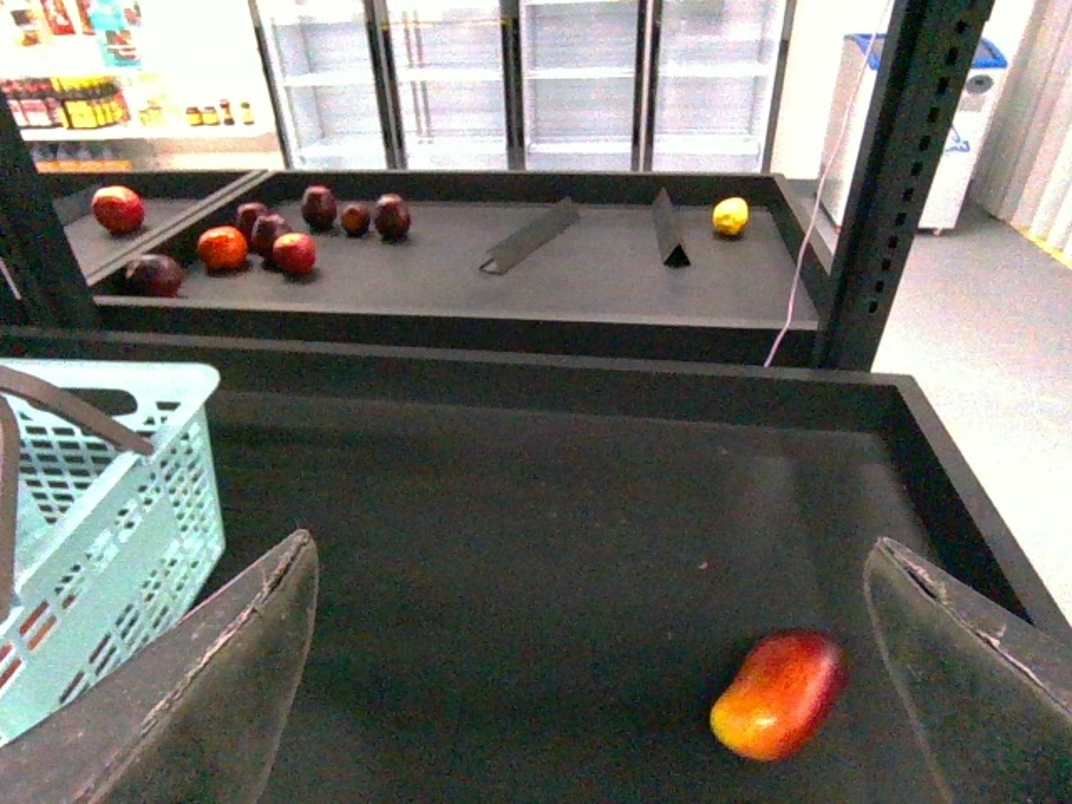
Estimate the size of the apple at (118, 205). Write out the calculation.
True size ≈ 10.2 cm
Edges: (118, 186), (118, 233)
Size in pixels = 233 - 186 = 47 px
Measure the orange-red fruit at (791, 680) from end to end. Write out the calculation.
True size ≈ 10.7 cm
Edges: (741, 754), (823, 633)
Size in pixels = √((823 - 741)² + (754 - 633)²) = 146 px
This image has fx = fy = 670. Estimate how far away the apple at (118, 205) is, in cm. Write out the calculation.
Depth = focal length × true size / size in pixels = 670 × 10.2 / 47 = 145.4 cm
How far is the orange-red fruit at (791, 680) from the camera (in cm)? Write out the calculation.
Depth = focal length × true size / size in pixels = 670 × 10.7 / 146 = 49.1 cm
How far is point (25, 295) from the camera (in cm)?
89.1
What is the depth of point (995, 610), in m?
0.081
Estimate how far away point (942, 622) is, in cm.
8.2
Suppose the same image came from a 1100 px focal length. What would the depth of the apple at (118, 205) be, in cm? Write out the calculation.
Depth = focal length × true size / size in pixels = 1100 × 10.2 / 47 = 238.7 cm
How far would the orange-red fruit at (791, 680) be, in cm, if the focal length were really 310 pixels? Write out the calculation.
Depth = focal length × true size / size in pixels = 310 × 10.7 / 146 = 22.7 cm
